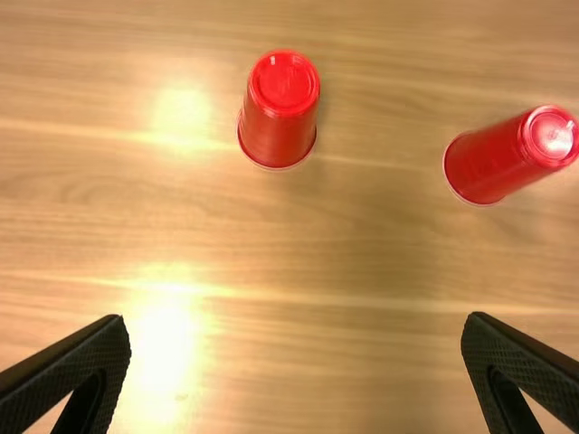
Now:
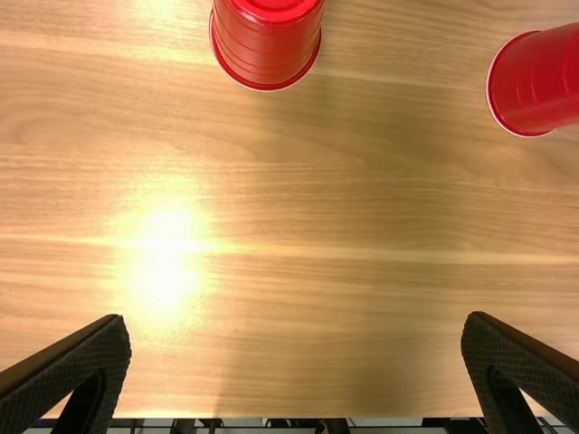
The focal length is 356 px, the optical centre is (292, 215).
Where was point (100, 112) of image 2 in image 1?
[149, 182]
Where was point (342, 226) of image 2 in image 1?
[336, 276]
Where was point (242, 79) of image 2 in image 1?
[258, 160]
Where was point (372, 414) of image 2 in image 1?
out of view
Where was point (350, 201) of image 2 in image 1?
[342, 255]
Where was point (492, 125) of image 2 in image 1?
[452, 197]
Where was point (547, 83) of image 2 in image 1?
[483, 162]
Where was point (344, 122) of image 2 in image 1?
[335, 193]
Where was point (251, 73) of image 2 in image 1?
[266, 156]
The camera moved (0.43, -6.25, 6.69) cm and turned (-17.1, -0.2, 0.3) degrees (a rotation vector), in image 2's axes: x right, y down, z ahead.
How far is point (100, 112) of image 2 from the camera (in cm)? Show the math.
In image 1: (149, 182)
Lens distortion: small
Without the rotation = (149, 182) rotated by (17.1, 0.2, -0.3) degrees = (139, 69)
Parallax in y = 69 - 112 = -43 px
Pixels from centre = 69 - 215 = -146 px
Depth = (focal length · move down - pixels from centre · move ahead) / parallax = (356 · (-6.25) - (-146) · 6.69) / (-43) = (-2225 - (-976.74)) / (-43) = -1248.26 / (-43) = 29.0 cm
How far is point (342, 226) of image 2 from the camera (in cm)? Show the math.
In image 1: (336, 276)
Lens distortion: small
Without the rotation = (336, 276) rotated by (17.1, 0.2, -0.3) degrees = (337, 169)
Parallax in y = 169 - 226 = -57 px
Pixels from centre = 169 - 215 = -46 px
Depth = (focal length · move down - pixels from centre · move ahead) / parallax = (356 · (-6.25) - (-46) · 6.69) / (-57) = (-2225 - (-307.74)) / (-57) = -1917.26 / (-57) = 33.6 cm
